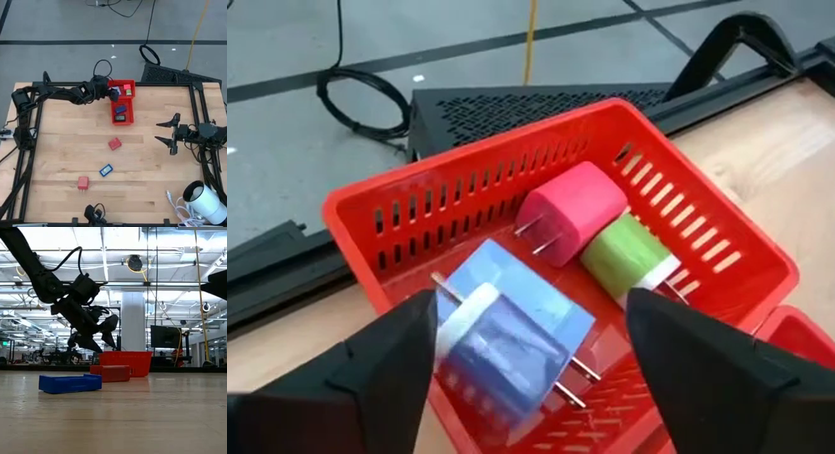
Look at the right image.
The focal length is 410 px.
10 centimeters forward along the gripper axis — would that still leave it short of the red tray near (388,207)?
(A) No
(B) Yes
(A) No

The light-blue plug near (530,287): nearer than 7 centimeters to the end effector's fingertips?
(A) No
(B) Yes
(B) Yes

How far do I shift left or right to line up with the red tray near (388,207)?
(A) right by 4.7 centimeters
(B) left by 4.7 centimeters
(B) left by 4.7 centimeters

